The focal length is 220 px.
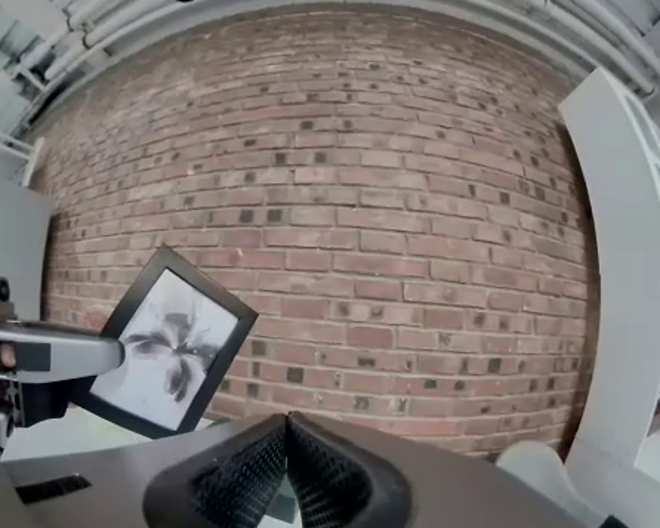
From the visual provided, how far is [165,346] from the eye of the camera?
0.142 m

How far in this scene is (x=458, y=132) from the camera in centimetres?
65.0

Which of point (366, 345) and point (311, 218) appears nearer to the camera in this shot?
point (366, 345)

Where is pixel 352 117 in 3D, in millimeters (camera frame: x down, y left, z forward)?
(-448, -82, 651)

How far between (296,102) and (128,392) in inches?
32.96

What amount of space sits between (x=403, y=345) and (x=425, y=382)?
0.119m

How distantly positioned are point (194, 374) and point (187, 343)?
2.9 centimetres

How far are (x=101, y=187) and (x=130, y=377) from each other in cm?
102.1

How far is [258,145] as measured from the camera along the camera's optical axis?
0.634 metres

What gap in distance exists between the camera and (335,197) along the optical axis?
23.71 inches

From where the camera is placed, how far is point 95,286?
0.559 metres

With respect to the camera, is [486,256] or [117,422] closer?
[117,422]

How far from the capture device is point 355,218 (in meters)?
0.593

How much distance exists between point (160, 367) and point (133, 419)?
51mm

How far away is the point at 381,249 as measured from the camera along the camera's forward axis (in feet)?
1.898

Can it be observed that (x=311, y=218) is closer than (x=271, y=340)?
No

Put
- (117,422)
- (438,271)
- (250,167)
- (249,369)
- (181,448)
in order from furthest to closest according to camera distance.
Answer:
1. (250,167)
2. (438,271)
3. (249,369)
4. (117,422)
5. (181,448)

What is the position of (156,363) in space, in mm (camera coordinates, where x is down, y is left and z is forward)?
(77, 139, 134)

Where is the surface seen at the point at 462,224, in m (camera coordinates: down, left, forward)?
(-0.116, -0.362, 0.595)

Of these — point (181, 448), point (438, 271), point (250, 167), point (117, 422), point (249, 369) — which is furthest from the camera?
point (250, 167)

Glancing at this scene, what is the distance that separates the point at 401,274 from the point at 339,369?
28.5cm

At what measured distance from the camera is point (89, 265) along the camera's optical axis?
573 mm

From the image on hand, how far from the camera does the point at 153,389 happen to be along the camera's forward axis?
0.415 ft
